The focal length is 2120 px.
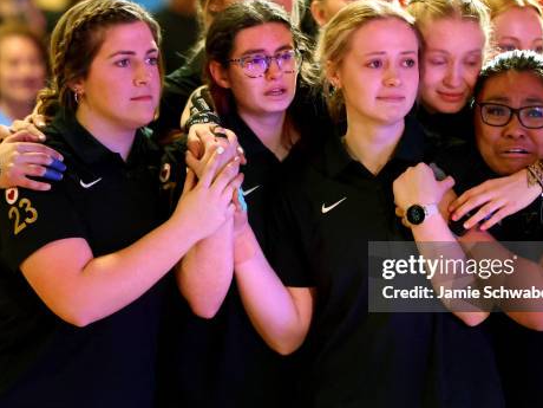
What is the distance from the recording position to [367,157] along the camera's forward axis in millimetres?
5071

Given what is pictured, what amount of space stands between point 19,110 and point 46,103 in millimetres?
4201

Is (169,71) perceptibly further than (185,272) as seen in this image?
Yes

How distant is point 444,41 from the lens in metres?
5.39

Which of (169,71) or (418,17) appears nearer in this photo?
(418,17)

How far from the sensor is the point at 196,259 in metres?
4.92

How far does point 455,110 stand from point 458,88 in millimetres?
78

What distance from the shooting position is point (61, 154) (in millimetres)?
4898

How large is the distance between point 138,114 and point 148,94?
59mm

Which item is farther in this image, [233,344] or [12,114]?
[12,114]

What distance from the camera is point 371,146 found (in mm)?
5075

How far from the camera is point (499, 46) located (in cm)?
602

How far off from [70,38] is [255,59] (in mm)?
483

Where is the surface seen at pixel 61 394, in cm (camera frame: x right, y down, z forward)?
(-48, 43, 483)

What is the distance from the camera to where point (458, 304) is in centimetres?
483

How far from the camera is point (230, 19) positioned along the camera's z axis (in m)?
5.25

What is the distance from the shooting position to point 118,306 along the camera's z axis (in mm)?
4741

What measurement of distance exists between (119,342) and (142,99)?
0.57 metres

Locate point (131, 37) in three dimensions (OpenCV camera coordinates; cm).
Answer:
(-33, -39, 500)

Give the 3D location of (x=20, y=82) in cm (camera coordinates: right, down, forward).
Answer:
(-110, -53, 933)

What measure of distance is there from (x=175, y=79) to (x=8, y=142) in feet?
3.61
